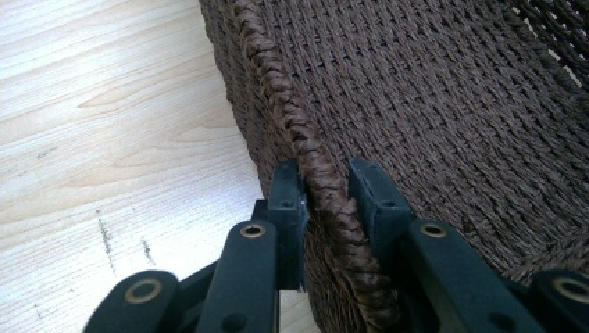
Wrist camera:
Q: Depth reading at point (202, 190) (cm)?
A: 19.9
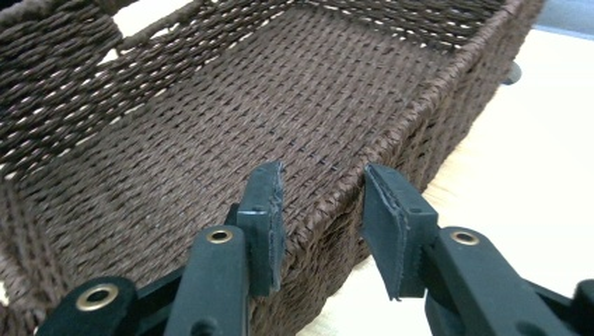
Q: Depth reading at point (133, 171) (cm)?
A: 26.0
